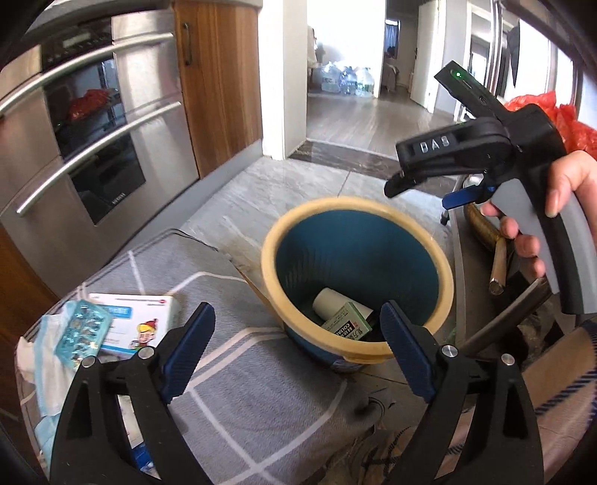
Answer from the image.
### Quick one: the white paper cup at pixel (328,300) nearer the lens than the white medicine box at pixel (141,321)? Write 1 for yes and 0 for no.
0

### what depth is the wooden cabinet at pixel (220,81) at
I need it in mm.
616 millimetres

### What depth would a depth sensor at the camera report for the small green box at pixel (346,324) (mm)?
397 millimetres

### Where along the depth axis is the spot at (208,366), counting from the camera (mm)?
218 millimetres

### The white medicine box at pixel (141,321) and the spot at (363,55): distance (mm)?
3592 millimetres

